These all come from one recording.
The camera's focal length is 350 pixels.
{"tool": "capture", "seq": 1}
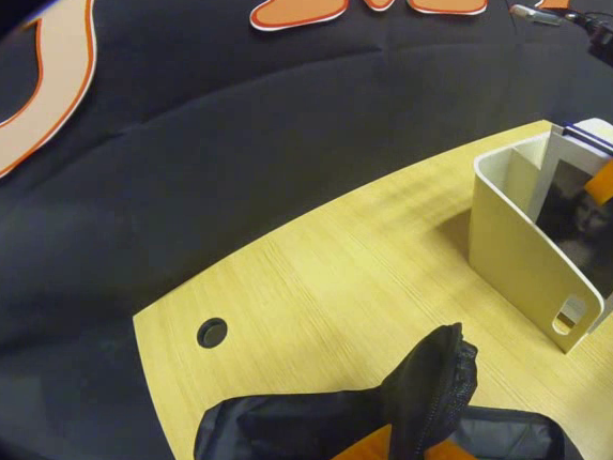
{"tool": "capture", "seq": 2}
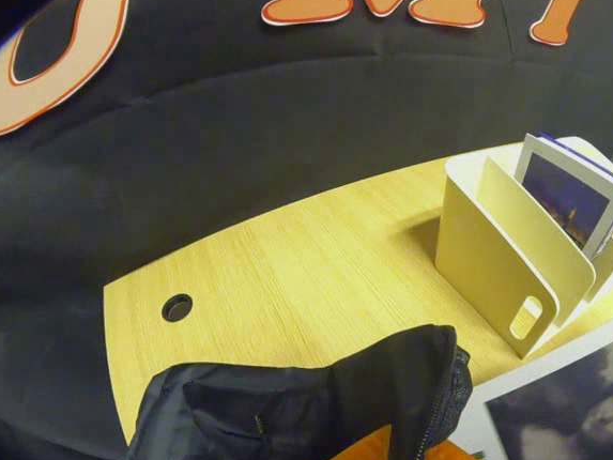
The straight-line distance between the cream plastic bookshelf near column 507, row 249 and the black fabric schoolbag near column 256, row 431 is 35.2 cm.
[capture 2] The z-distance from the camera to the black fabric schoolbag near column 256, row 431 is 28.6 cm.
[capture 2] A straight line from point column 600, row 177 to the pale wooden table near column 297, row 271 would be 45.8 cm long.
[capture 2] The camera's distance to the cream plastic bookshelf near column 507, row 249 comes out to 33.1 cm.
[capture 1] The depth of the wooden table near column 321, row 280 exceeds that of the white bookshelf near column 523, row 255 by 18.9 cm.
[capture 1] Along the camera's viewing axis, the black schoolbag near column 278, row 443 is 30.9 cm out.
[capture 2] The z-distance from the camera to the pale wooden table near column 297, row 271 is 54.8 cm.
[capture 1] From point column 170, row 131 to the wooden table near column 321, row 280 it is 34.5 cm.
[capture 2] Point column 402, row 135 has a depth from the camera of 64.5 cm.
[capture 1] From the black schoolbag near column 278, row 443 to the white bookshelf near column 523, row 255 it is 38.3 cm.
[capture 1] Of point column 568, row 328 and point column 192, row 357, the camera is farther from point column 192, row 357.
